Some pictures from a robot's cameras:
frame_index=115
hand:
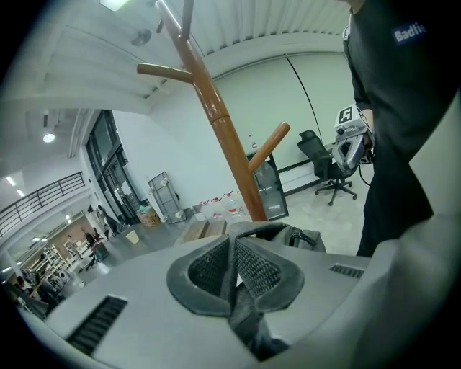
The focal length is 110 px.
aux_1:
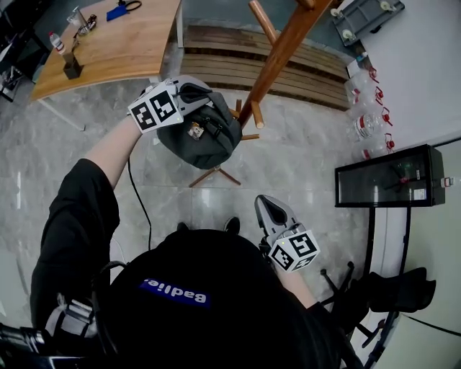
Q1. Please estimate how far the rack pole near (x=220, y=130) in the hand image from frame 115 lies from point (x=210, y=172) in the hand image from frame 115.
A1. approximately 1.82 metres

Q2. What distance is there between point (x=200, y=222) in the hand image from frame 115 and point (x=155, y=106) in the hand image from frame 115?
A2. approximately 2.51 metres

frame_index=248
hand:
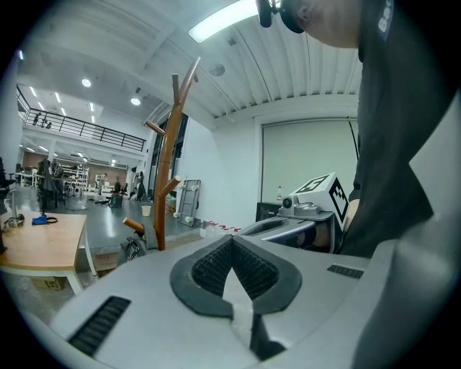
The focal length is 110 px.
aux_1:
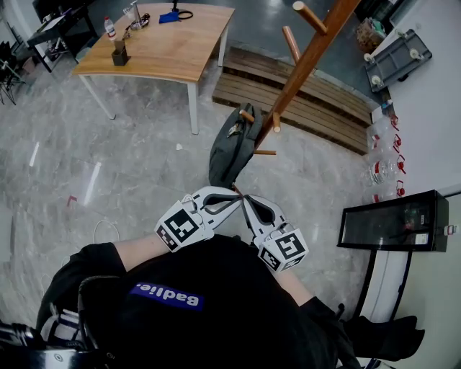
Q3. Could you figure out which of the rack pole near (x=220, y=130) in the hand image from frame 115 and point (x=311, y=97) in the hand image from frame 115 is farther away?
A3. point (x=311, y=97) in the hand image from frame 115

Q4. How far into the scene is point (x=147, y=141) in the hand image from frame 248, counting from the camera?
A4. approximately 5.03 metres

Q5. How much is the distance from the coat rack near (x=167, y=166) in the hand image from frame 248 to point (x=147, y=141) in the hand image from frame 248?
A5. approximately 6.98 metres

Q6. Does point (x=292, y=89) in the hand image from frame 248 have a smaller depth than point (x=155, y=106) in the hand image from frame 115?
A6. yes

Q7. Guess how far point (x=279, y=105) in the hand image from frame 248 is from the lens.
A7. approximately 1.66 metres

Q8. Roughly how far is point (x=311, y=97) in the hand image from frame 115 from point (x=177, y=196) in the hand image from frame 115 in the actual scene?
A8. approximately 3.34 metres

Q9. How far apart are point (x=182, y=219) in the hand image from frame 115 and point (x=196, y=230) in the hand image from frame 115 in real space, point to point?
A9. approximately 0.53 metres

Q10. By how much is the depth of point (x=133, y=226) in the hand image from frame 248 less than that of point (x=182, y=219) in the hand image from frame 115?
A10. 1.93 metres

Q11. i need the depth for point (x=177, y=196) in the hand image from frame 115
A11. approximately 2.17 metres

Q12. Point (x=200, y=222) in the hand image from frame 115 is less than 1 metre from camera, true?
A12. no

